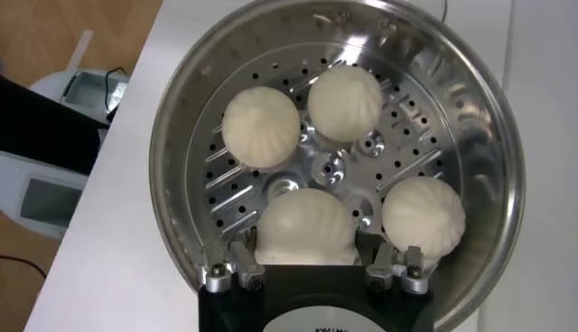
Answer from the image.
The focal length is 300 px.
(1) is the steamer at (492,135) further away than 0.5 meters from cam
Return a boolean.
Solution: False
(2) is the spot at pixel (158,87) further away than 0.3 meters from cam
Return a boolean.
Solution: True
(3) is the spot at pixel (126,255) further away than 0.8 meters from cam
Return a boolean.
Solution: False
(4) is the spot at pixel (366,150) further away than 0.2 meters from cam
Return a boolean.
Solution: True
